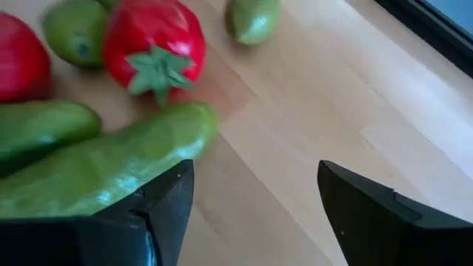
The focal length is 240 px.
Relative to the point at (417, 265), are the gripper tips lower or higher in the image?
higher

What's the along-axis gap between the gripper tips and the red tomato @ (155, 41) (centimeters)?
around 6.4 cm

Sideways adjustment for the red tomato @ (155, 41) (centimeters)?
6.1 cm left

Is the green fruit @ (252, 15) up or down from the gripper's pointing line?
up

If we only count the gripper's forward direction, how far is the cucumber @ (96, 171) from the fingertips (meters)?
around 0.021 m

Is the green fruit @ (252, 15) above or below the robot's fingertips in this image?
above

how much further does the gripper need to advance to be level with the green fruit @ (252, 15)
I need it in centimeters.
around 12.3 cm

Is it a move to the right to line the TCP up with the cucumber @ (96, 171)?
no

